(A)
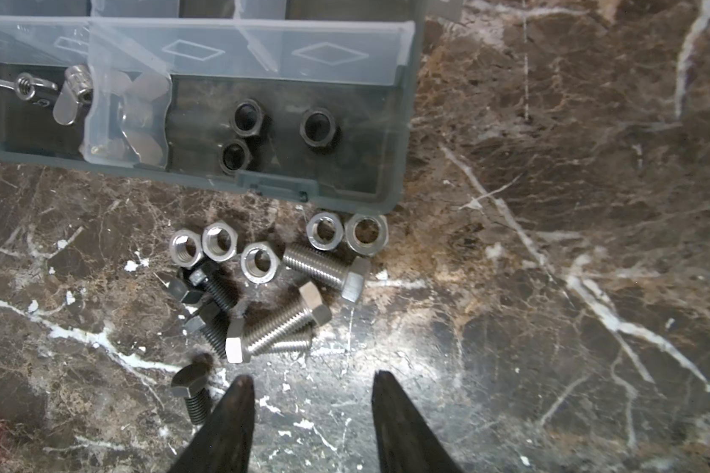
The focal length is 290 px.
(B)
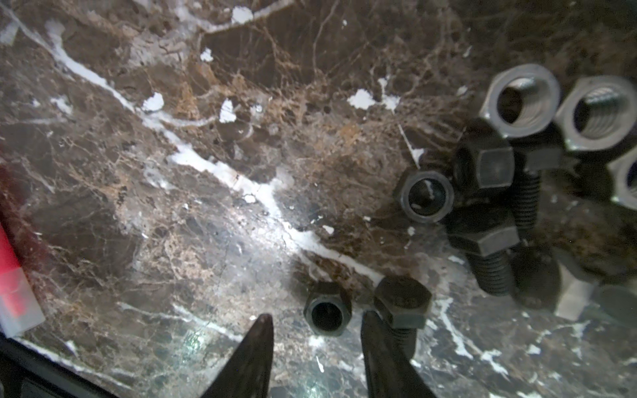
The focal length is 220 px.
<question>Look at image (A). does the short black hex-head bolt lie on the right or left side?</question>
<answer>left</answer>
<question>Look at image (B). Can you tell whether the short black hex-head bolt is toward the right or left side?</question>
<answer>right</answer>
